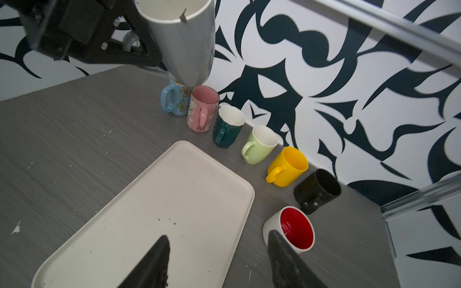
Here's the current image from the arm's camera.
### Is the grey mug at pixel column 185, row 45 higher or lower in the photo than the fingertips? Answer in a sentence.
The grey mug at pixel column 185, row 45 is higher in the photo.

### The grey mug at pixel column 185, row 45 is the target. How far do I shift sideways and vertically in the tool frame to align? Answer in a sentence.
Aligning the claw with the grey mug at pixel column 185, row 45 in the tool frame takes 3.4 centimetres to the left and 10.0 centimetres up.

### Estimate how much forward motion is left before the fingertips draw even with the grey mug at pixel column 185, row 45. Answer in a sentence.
Depth-wise, along the approach, the grey mug at pixel column 185, row 45 lies in front of the fingers by 13.9 centimetres.

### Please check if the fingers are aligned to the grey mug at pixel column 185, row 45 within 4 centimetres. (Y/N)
N

